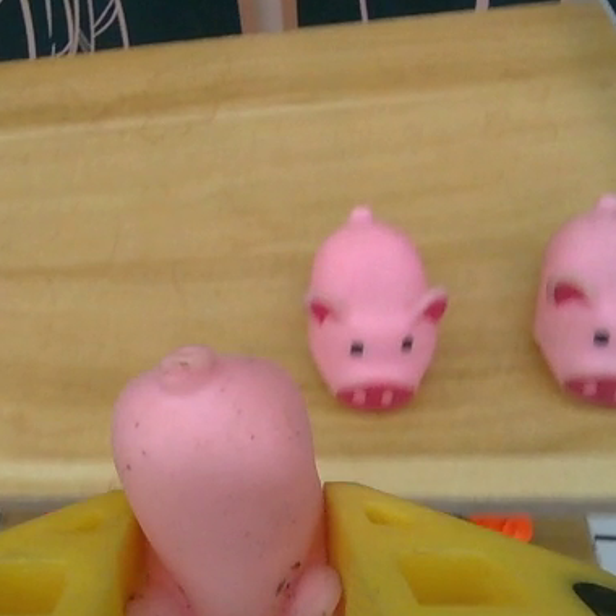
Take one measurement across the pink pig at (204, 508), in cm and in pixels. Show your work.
Physical span: about 2.5 cm
Opposite edges: (134, 515), (323, 499)
Span in the image = sqrt((323 - 134)^2 + (515 - 499)^2) = 190 px
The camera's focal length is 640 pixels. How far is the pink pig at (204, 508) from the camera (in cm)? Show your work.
Distance from the camera = focal length * physical span / span in the image = 640 * 2.5 / 190 = 8.4 cm
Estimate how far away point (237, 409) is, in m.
0.079
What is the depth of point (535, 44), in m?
0.238
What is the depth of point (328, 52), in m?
0.255
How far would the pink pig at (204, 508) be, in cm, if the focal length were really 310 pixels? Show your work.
Distance from the camera = focal length * physical span / span in the image = 310 * 2.5 / 190 = 4.1 cm
